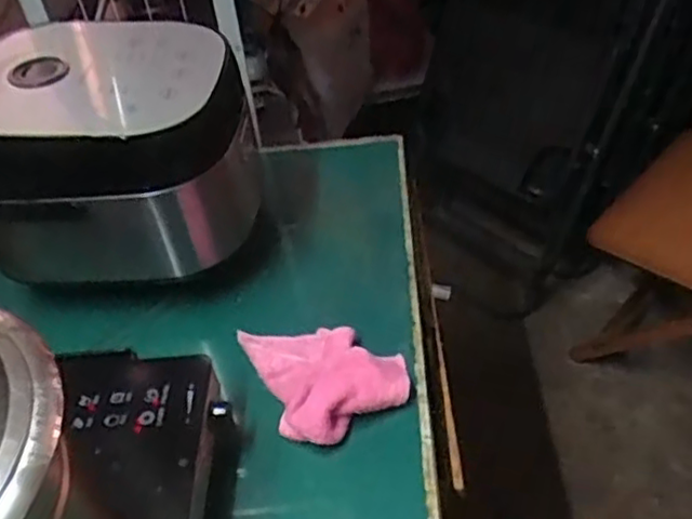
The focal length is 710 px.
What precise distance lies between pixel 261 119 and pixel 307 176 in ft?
0.508

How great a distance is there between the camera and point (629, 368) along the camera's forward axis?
1.866 metres

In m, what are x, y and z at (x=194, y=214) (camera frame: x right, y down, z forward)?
(-0.176, -0.052, 0.833)

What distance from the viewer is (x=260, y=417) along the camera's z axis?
0.800 m

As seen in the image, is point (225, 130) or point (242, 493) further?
point (225, 130)

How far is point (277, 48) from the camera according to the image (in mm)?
1704

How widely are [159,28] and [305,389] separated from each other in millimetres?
483

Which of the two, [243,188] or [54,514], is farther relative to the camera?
[243,188]

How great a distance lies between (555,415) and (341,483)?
46.44 inches

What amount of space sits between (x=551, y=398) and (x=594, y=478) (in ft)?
0.787

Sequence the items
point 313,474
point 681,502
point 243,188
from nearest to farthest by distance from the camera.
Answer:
point 313,474, point 243,188, point 681,502

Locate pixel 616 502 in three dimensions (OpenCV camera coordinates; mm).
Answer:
(601, 539, 1552)

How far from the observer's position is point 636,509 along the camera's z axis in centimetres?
153.7

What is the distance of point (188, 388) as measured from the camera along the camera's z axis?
703 millimetres

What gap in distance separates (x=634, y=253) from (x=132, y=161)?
107.5cm

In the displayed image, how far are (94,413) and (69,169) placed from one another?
0.854 ft

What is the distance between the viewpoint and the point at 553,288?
2118 mm

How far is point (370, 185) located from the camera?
1.256m

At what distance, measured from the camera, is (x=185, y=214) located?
0.824 meters

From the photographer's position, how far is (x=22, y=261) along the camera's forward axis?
0.862 m

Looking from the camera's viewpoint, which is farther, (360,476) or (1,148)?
(1,148)

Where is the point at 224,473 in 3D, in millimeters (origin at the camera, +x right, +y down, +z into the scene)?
(-130, 228, 760)

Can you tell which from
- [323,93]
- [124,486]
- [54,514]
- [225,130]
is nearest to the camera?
[54,514]
